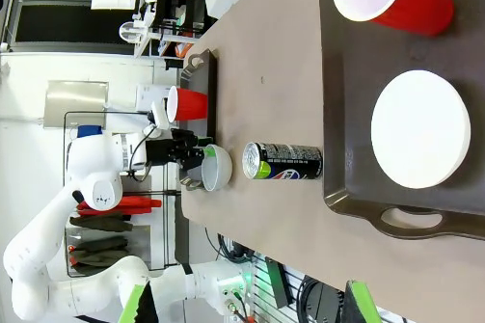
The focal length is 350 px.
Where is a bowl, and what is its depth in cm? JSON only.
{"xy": [217, 162], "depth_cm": 82.1}
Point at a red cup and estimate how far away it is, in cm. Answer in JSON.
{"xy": [187, 104], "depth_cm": 91.9}
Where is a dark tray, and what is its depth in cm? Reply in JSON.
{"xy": [479, 202], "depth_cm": 28.7}
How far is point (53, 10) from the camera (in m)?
3.403
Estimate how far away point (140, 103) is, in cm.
362.4
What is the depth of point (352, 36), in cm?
44.7
